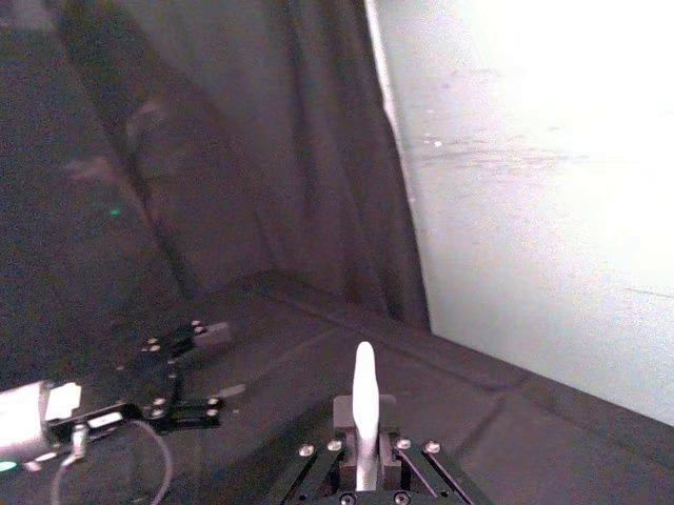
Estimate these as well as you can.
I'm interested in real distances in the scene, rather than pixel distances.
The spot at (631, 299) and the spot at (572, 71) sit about 13.6 inches from each other.
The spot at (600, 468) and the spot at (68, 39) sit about 34.1 inches from each other.
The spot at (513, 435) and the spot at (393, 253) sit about 22.2 inches from each other.
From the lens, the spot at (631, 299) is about 24.4 inches away.
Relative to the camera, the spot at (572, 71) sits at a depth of 22.1 inches.
